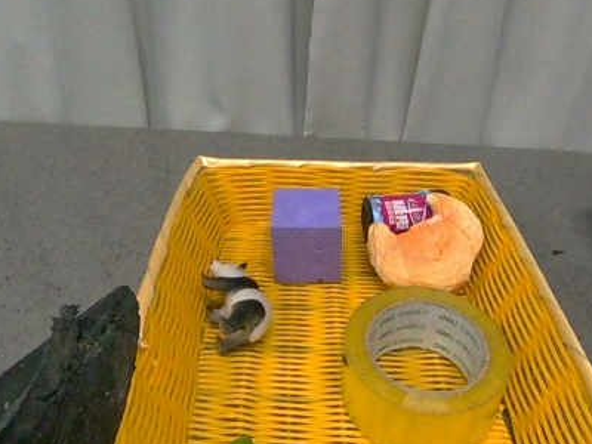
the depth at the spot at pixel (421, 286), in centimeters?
42.7 cm
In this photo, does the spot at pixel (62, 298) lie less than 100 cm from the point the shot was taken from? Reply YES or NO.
YES
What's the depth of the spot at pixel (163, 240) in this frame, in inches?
17.7 in
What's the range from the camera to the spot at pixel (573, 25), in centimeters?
63.4 cm
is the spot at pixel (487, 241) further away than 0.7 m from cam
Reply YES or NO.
NO
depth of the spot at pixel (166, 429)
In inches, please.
14.2 in
